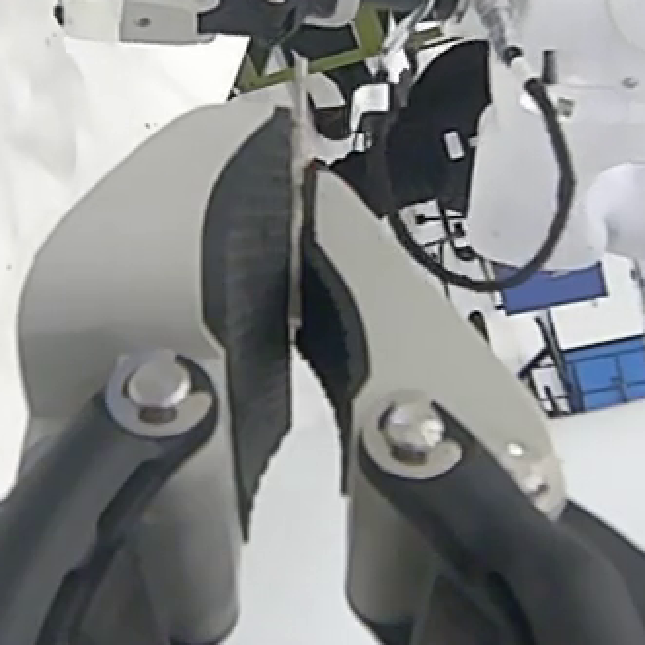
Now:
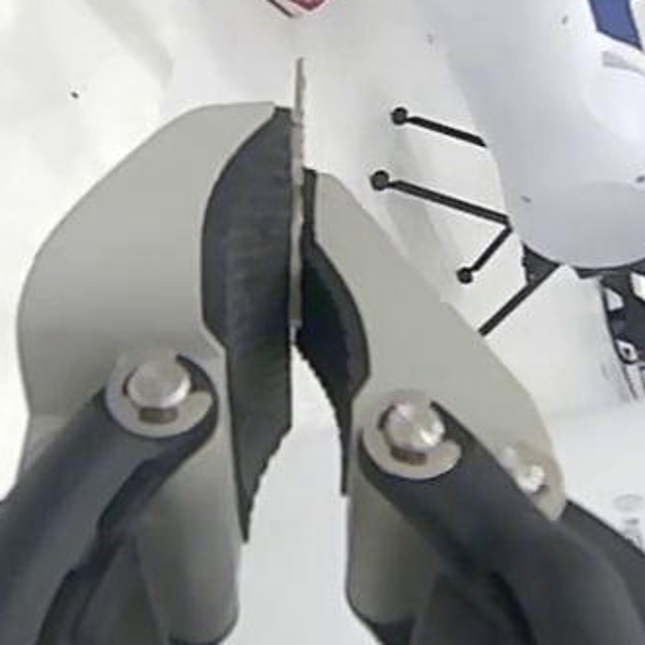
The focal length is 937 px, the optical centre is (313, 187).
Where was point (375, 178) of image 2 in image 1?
hidden
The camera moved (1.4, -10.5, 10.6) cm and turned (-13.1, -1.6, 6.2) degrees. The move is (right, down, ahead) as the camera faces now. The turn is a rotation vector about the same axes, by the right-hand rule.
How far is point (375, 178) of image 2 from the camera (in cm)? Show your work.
In image 1: hidden, so can't triangulate
Depth ≈ 277.6 cm
